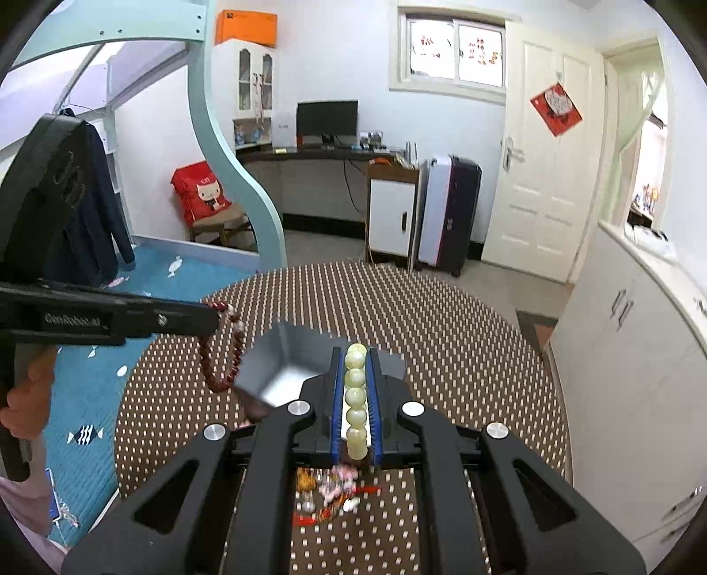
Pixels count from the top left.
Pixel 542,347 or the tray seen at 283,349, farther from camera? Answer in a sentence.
Pixel 542,347 lies farther out.
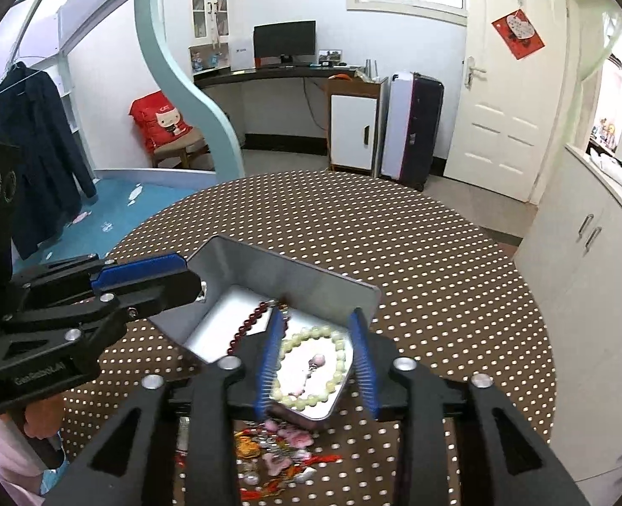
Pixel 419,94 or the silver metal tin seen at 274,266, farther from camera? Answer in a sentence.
Pixel 419,94 lies farther out.
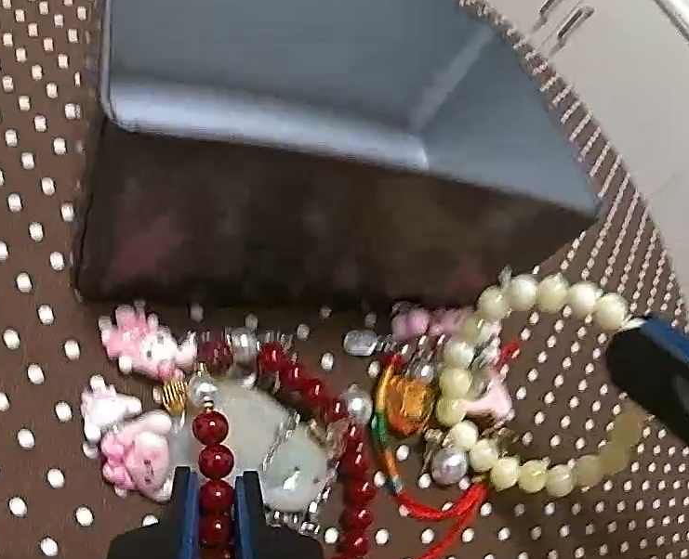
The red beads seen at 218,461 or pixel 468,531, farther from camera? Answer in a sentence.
Pixel 468,531 lies farther out.
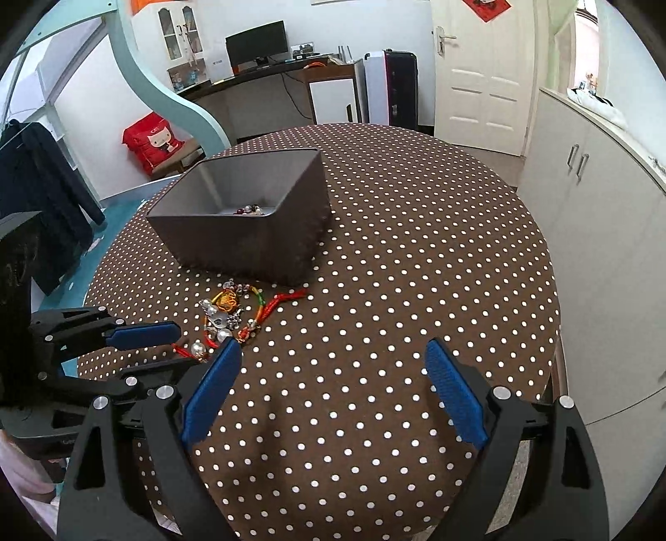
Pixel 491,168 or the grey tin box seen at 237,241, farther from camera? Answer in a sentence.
Pixel 491,168 lies farther out.
